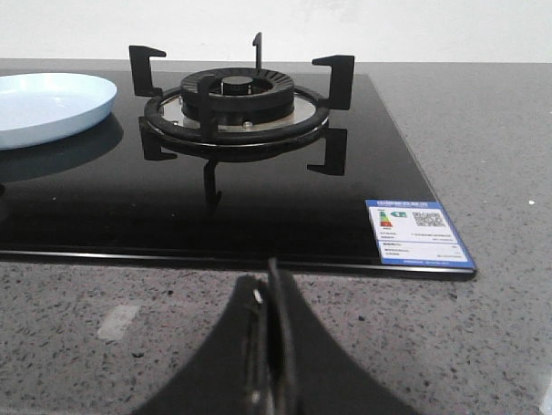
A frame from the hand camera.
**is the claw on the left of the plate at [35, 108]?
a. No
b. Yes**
a

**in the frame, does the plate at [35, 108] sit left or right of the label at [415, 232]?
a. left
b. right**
a

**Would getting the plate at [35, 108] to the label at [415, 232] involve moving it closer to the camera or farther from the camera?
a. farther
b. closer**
b

